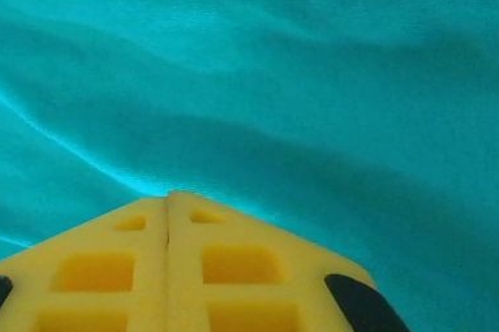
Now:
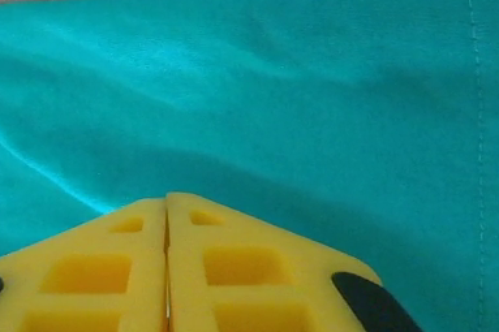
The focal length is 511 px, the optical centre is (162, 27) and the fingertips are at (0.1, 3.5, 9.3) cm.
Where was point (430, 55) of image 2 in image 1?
[475, 17]
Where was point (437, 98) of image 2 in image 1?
[480, 62]
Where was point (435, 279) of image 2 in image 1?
[475, 247]
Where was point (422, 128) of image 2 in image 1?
[463, 94]
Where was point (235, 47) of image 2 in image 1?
[268, 14]
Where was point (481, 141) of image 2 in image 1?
out of view
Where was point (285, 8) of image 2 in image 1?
out of view
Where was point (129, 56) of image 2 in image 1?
[157, 25]
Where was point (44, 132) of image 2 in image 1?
[66, 103]
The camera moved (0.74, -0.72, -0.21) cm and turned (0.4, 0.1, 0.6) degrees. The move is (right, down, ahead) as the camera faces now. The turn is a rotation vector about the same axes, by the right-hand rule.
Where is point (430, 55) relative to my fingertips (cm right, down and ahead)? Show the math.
Same point in image 1: (475, 17)
Lens distortion: small
With the camera's turn undone = (475, 17) rotated by (-0.4, -0.1, -0.6) degrees = (474, 17)
Shift in x = 474 - 430 = 44 px
Pixels from centre = 474 - 162 = 312 px
Depth = (focal length * move right - pixels from centre * move ahead) / shift = (511 * 0.74 - 312 * (-0.21)) / 44 = (378.14 - (-65.52)) / 44 = 443.66 / 44 = 10.1 cm
Right of the camera = (x - centre x) * depth / focal length = (430 - 162) * 10.1 / 511 = 5.3 cm
Down from the camera = (y - centre y) * depth / focal length = (55 - 27) * 10.1 / 511 = 0.6 cm
Offset = (right, down, depth) - fingertips = (5.3, 0.6, 10.1) - (0.1, 3.5, 9.3) = (5.2, -2.9, 0.8) cm
Between the fingers? no
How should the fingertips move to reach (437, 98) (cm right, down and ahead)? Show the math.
Same point in image 1: (480, 62)
Lens distortion: small
With the camera's turn undone = (480, 62) rotated by (-0.4, -0.1, -0.6) degrees = (479, 62)
Shift in x = 479 - 437 = 42 px
Pixels from centre = 479 - 162 = 317 px
Depth = (focal length * move right - pixels from centre * move ahead) / shift = (511 * 0.74 - 317 * (-0.21)) / 42 = (378.14 - (-66.57)) / 42 = 444.71 / 42 = 10.6 cm
Right of the camera = (x - centre x) * depth / focal length = (437 - 162) * 10.6 / 511 = 5.7 cm
Down from the camera = (y - centre y) * depth / focal length = (98 - 27) * 10.6 / 511 = 1.5 cm
Offset = (right, down, depth) - fingertips = (5.7, 1.5, 10.6) - (0.1, 3.5, 9.3) = (5.6, -2.0, 1.3) cm
Between the fingers? no
